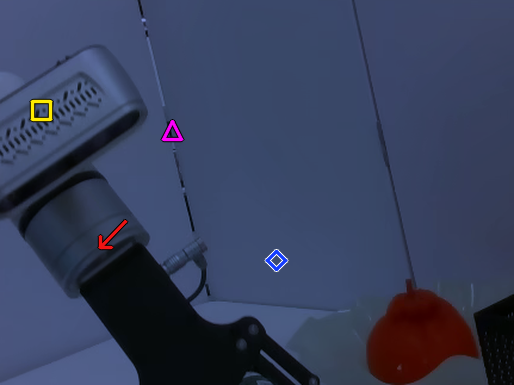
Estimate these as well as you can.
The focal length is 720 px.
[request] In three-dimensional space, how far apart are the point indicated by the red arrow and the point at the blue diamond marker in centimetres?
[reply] Approximately 53.9 centimeters
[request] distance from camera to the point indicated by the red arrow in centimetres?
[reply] Approximately 41.6 centimeters
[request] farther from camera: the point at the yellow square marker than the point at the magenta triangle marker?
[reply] No
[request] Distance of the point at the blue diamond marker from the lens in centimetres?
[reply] Approximately 94.0 centimeters
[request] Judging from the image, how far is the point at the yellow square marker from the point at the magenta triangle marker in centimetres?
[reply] Approximately 64.8 centimeters
